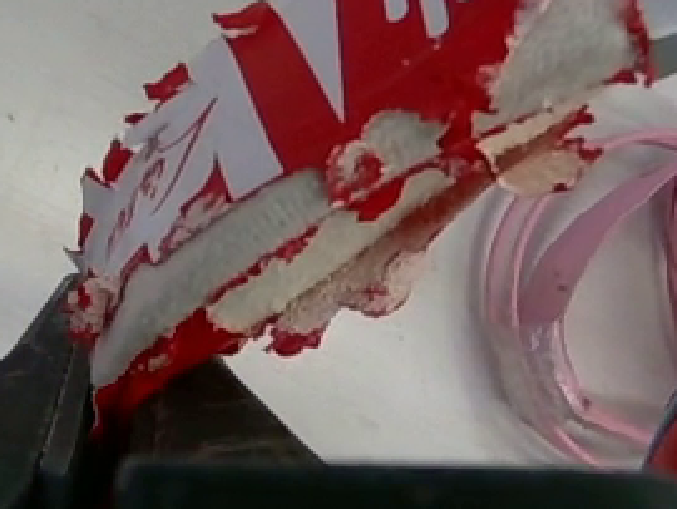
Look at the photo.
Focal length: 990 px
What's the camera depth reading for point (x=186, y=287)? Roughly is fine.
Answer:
about 9cm
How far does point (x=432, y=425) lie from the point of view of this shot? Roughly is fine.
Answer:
about 50cm
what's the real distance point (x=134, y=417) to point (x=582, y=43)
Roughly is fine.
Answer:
about 6cm
